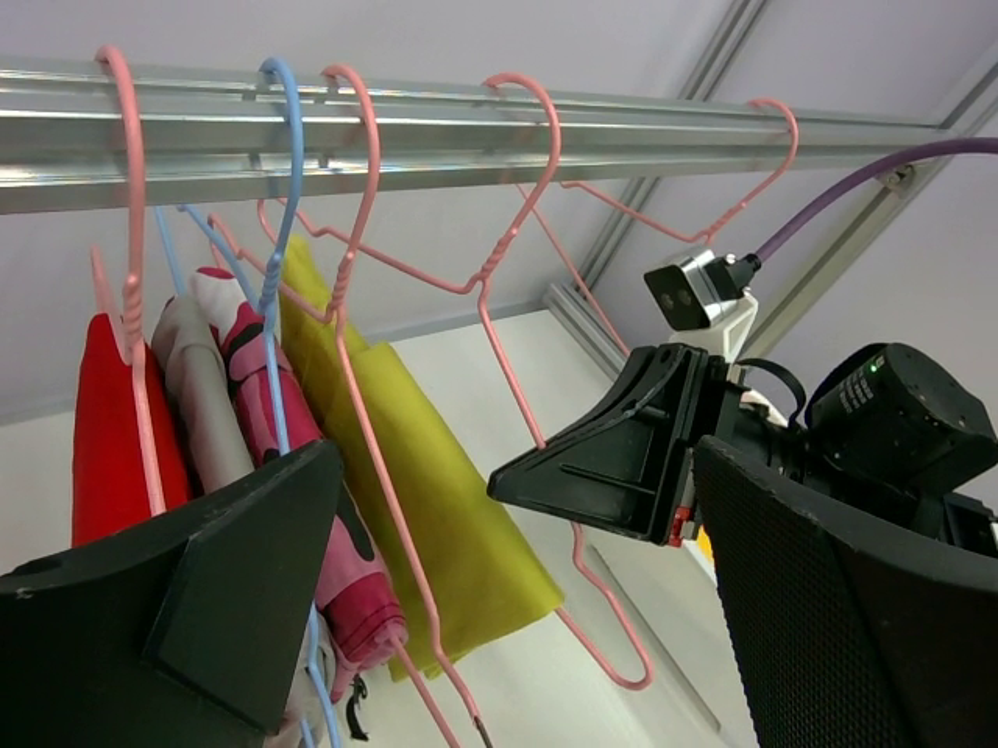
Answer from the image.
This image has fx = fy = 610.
Operator: vertically in the picture, does the grey garment at pixel (184, 349) go down or up to reach the red garment at pixel (109, 479)?
1. down
2. up
Robot: 1
Operator: To line up with the red garment at pixel (109, 479), should the gripper head left or head right?
1. left
2. right
Robot: 1
Operator: gripper close to the grey garment at pixel (184, 349): should it move right or left to back off?
1. right
2. left
Robot: 1
